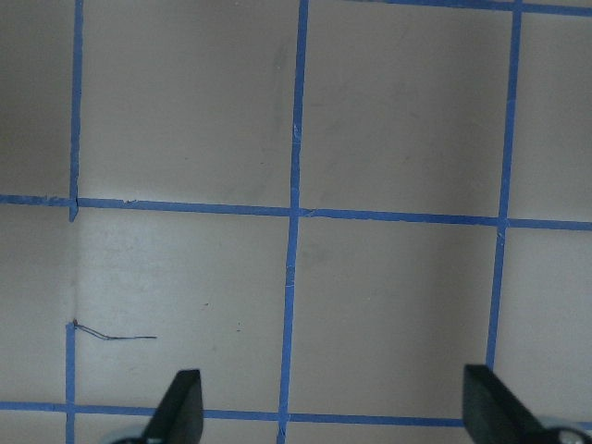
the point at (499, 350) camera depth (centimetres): 50
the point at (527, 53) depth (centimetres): 48
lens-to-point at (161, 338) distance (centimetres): 49
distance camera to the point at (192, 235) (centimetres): 48
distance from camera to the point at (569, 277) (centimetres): 50
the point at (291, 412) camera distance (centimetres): 50
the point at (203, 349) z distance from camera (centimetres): 49
